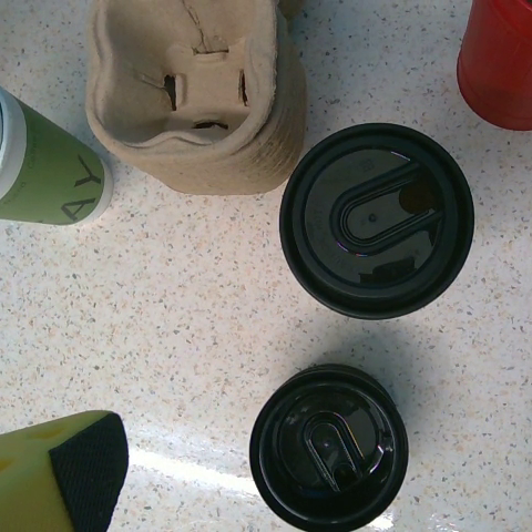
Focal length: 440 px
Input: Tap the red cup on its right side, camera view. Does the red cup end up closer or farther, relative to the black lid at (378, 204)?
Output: closer
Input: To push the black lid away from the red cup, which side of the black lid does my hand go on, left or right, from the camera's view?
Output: right
